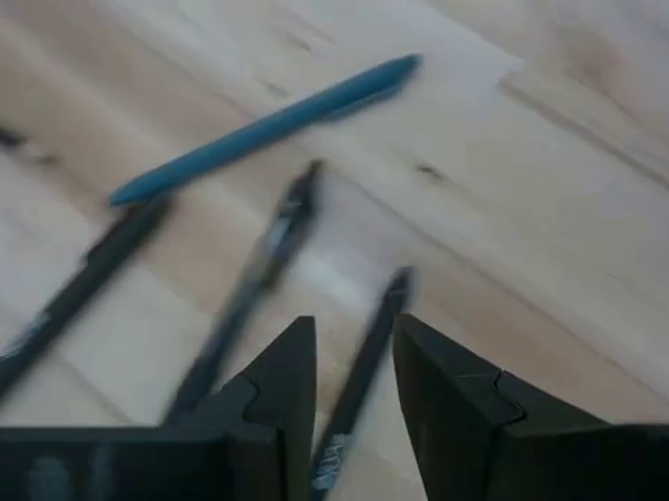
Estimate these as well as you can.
Lining the jaws up with the blue pen at (377, 84) requires a translation of 2 cm to the right and 6 cm up.
Lining the jaws up with the matte black pen at (287, 231) requires a translation of 2 cm to the left and 0 cm up.
Projected onto the approach axis, the distance from the fingertips to the matte black pen at (287, 231) comes to 7 cm.
The approach depth from the fingertips to the blue pen at (377, 84) is about 11 cm.
